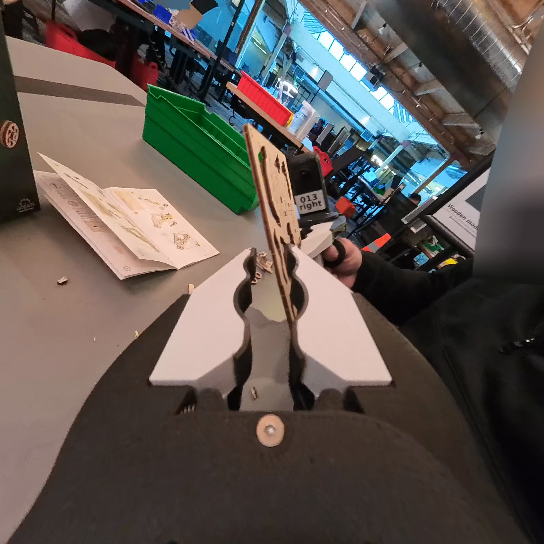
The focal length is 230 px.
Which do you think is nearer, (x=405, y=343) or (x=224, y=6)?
(x=405, y=343)

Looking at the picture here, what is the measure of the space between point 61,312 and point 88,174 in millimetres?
235

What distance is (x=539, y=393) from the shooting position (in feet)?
0.593

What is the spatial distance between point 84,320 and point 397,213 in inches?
111.76

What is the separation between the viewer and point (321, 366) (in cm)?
6.6

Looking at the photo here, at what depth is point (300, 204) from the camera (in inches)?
13.01

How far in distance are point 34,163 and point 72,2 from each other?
11.589ft

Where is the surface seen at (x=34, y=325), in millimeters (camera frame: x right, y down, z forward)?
(-191, 43, 184)

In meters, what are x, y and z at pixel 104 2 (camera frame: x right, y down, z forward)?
(-1.258, -2.020, 1.710)

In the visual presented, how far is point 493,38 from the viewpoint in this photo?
257.1 centimetres

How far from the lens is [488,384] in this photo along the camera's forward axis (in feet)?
0.680

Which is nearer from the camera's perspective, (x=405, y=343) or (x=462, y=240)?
(x=405, y=343)

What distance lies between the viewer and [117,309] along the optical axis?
9.02 inches

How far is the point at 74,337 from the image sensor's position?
0.193 metres

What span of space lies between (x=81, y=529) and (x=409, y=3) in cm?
474.0

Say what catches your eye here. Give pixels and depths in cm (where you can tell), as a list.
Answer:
- grey table (97, 309): 21.9 cm
- sheet (275, 188): 17.3 cm
- green bin (194, 147): 47.0 cm
- open instruction booklet (132, 223)

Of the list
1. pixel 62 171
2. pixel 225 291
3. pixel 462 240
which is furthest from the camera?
pixel 462 240

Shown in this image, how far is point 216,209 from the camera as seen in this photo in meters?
0.482
